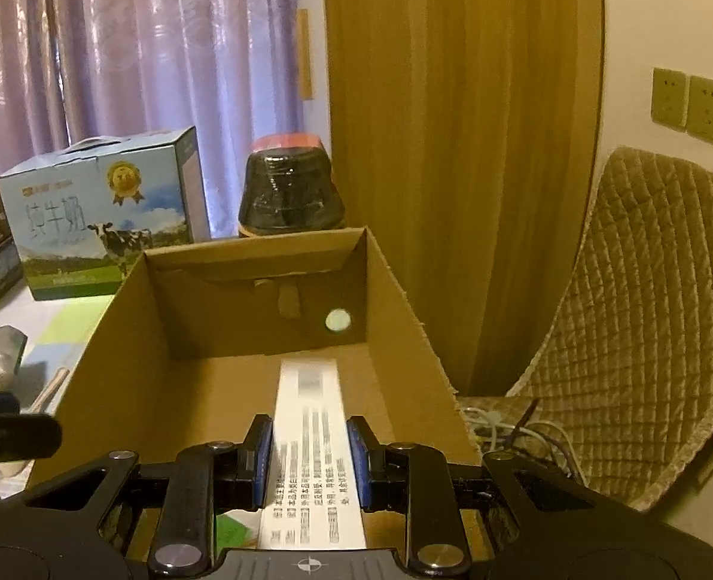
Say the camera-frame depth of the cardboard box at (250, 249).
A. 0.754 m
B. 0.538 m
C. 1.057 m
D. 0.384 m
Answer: D
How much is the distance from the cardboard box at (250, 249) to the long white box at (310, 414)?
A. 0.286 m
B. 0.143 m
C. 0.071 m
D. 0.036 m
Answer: A
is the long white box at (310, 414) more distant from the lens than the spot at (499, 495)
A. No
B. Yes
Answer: B
